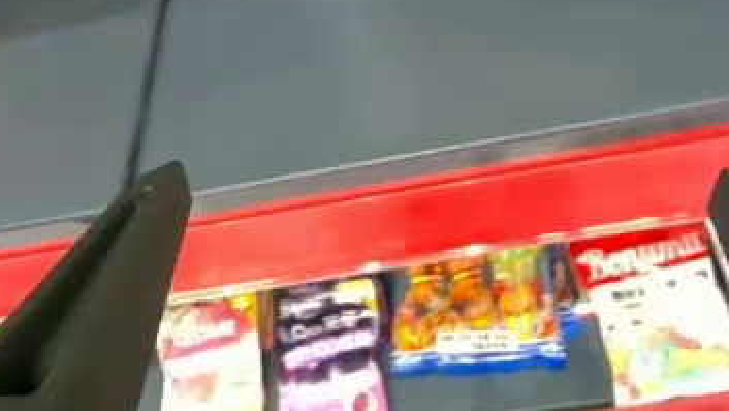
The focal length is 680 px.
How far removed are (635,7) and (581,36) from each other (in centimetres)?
2.7

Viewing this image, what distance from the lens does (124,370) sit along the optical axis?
96mm

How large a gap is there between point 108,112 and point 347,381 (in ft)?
1.274

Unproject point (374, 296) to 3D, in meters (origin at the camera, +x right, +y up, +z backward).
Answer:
(0.012, -0.092, -0.685)

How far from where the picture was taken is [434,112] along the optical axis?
0.279 meters

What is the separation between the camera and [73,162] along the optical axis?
0.324 metres

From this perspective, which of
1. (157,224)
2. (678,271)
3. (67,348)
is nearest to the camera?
(67,348)

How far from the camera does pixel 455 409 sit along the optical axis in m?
0.615

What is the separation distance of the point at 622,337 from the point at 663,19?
38.6 cm

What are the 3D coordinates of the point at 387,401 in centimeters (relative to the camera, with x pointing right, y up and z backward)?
(2.3, -18.4, -63.1)

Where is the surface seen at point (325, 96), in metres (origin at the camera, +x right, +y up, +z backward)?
(-0.017, 0.048, -0.302)

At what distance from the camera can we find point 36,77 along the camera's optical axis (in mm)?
369

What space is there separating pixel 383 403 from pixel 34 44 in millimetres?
415

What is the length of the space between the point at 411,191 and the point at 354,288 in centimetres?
43.5

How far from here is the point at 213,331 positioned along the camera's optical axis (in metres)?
0.697

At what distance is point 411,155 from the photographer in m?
0.269

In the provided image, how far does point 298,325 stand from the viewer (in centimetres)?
69.3

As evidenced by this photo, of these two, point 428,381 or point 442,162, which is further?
point 428,381

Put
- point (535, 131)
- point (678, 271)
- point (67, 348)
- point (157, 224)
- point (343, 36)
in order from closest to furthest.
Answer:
point (67, 348), point (157, 224), point (535, 131), point (343, 36), point (678, 271)

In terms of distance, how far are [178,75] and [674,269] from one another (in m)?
0.458

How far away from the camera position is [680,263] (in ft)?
1.917

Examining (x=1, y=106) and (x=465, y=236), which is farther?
(x=1, y=106)

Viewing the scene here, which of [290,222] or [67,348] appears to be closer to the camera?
[67,348]
